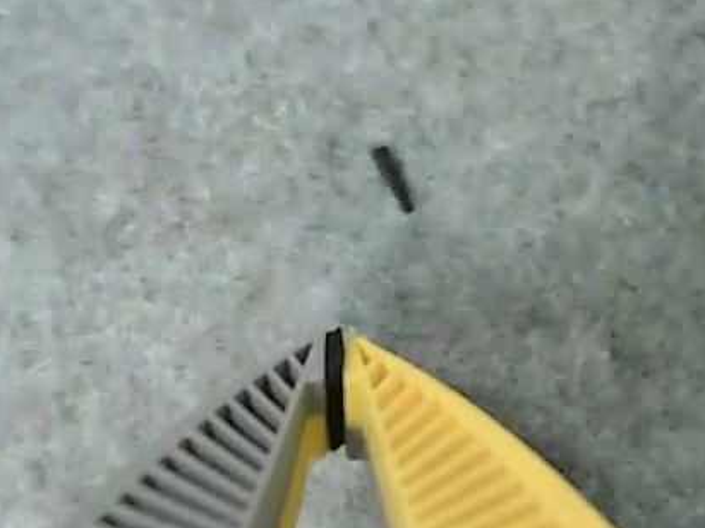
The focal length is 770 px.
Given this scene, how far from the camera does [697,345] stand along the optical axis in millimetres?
131

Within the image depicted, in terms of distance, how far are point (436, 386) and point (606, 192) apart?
1.94 inches

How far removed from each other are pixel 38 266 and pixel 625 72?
0.115 m

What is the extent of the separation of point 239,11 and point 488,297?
0.073 m

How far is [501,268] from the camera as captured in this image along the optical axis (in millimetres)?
138

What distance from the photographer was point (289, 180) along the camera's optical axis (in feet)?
0.477

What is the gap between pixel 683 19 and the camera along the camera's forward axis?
13.6cm

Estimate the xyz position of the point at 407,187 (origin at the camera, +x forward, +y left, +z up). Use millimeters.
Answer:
(142, -10, 14)

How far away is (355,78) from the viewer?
145 mm

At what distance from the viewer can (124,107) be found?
0.152m

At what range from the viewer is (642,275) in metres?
0.133

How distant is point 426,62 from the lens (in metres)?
0.143

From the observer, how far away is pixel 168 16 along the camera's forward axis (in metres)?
0.152

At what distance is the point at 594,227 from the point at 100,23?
0.103 m

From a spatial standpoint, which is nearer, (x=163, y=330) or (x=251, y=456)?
(x=251, y=456)

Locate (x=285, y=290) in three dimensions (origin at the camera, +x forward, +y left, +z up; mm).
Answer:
(143, 12, -5)

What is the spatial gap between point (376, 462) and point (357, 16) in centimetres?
8.4

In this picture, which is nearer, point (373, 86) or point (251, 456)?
point (251, 456)

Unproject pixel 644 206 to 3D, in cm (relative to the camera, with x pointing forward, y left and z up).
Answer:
(13.4, -5.1, 1.0)

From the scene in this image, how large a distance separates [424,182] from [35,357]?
80 mm
